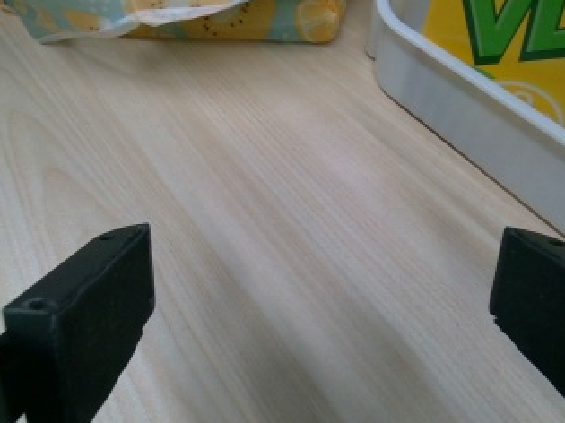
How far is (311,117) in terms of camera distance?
17.3 centimetres

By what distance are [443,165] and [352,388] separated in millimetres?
94

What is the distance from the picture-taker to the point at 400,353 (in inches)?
4.98

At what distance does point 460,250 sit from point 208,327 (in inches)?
3.70

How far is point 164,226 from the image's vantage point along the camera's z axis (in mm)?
152

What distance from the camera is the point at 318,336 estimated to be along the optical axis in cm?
13.0

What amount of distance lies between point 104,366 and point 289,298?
76 millimetres

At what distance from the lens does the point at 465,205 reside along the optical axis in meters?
0.150

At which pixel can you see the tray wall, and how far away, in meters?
(485, 131), 0.143 meters

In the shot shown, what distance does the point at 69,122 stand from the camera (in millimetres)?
178

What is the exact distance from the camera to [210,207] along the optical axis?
0.155 m

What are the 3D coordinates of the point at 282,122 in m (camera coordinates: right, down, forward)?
(0.000, -0.039, 0.172)

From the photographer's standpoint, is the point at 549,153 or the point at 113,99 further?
the point at 113,99

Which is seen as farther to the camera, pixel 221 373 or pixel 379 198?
pixel 379 198

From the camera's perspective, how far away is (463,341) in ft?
0.418

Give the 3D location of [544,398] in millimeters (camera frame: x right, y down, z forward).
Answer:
(80, 58, 119)

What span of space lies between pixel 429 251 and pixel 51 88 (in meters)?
0.188

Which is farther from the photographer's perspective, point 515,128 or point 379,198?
point 379,198
